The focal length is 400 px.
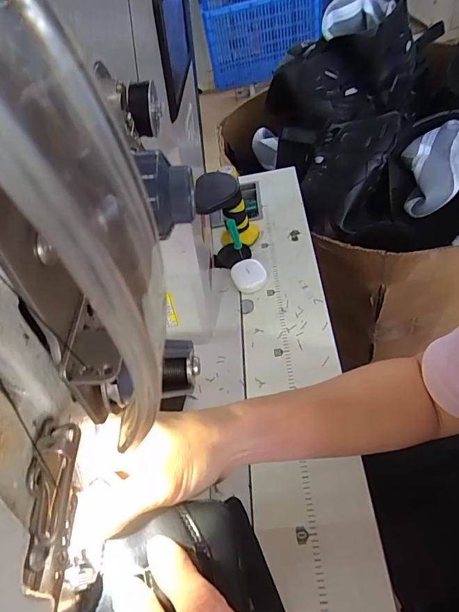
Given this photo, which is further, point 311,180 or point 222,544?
point 311,180

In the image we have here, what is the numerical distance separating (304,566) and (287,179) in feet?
1.917

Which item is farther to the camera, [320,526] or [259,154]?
[259,154]

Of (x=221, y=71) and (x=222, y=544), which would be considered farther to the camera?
(x=221, y=71)

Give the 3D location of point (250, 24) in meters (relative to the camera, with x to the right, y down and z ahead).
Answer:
(0.117, -1.600, 2.254)

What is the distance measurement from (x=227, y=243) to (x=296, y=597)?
1.524 ft

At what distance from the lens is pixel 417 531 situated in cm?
50.4

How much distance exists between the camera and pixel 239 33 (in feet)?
7.481

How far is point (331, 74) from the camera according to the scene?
0.834 meters

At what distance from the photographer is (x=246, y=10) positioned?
2167 mm

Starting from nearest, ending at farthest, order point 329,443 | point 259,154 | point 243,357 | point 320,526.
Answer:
point 329,443 < point 320,526 < point 243,357 < point 259,154

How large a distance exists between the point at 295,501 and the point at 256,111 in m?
1.033

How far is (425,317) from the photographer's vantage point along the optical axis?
752 millimetres

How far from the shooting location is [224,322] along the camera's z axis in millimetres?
531

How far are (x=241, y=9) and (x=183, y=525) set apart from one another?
2607 millimetres

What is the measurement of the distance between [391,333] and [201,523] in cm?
66.5

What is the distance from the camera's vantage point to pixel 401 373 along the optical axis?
34.7 centimetres

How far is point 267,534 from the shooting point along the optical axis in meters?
0.362

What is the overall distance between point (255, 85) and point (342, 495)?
8.822ft

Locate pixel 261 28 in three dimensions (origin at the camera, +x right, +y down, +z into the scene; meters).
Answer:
(0.180, -1.578, 2.258)

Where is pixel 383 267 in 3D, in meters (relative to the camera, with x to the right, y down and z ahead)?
(0.253, -0.063, 0.652)

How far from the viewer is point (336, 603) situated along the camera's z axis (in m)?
0.332

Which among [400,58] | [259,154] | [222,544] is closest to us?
[222,544]
